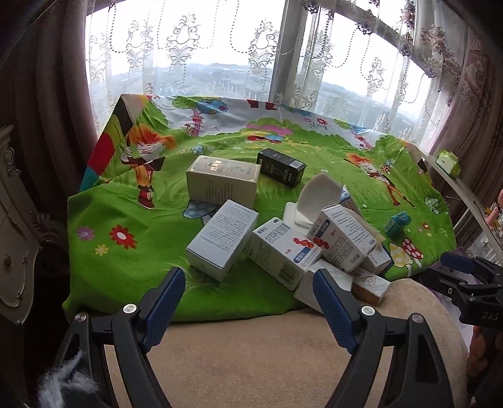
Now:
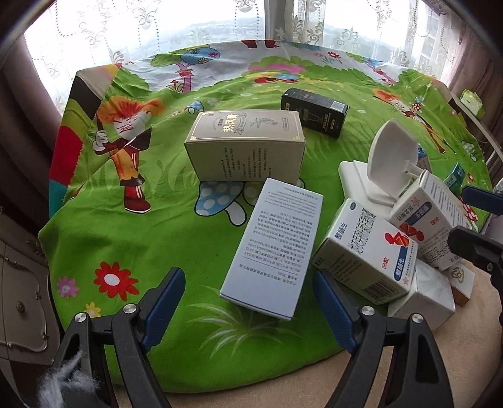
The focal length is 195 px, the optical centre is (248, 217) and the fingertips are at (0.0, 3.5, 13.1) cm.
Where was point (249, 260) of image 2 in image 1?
[206, 235]
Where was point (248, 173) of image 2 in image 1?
[220, 199]
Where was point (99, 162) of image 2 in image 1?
[122, 169]
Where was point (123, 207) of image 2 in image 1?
[137, 201]
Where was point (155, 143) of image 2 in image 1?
[165, 168]
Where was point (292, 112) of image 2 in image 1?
[256, 165]
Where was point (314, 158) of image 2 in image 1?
[269, 198]
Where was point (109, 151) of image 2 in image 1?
[131, 164]
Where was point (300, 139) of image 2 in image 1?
[254, 181]
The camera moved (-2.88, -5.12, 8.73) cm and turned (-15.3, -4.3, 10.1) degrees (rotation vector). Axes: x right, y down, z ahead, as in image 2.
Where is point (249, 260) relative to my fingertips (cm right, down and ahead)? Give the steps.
Same point in image 1: (206, 235)
Lens distortion: small
Without the rotation = (206, 235) rotated by (15.3, 4.3, -10.1) degrees = (220, 189)
Shift in y = 189 - 260 = -71 px
Pixels from centre = 189 - 217 = -28 px
Depth = (focal length * move down - pixels from centre * move ahead) / shift = (195 * (-5.12) - (-28) * 8.73) / (-71) = (-998.4 - (-244.44)) / (-71) = -753.96 / (-71) = 10.6 cm
Right of the camera = (x - centre x) * depth / focal length = (249 - 248) * 10.6 / 195 = 0.1 cm
Down from the camera = (y - centre y) * depth / focal length = (260 - 217) * 10.6 / 195 = 2.3 cm
Offset = (right, down, depth) - fingertips = (0.1, 2.3, 10.6) - (0.0, 3.5, 13.1) = (0.1, -1.2, -2.5) cm
Would the fingertips close on that exact spot? maybe
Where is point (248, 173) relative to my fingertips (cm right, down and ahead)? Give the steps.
Same point in image 1: (220, 199)
Lens distortion: small
Without the rotation = (220, 199) rotated by (15.3, 4.3, -10.1) degrees = (226, 149)
Shift in y = 149 - 173 = -24 px
Pixels from centre = 149 - 217 = -68 px
Depth = (focal length * move down - pixels from centre * move ahead) / shift = (195 * (-5.12) - (-68) * 8.73) / (-24) = (-998.4 - (-593.64)) / (-24) = -404.76 / (-24) = 16.9 cm
Right of the camera = (x - centre x) * depth / focal length = (248 - 248) * 16.9 / 195 = 0.0 cm
Down from the camera = (y - centre y) * depth / focal length = (173 - 217) * 16.9 / 195 = -3.8 cm
Offset = (right, down, depth) - fingertips = (0.0, -3.8, 16.9) - (0.0, 3.5, 13.1) = (0.0, -7.3, 3.8) cm
Would the fingertips close on that exact spot? no
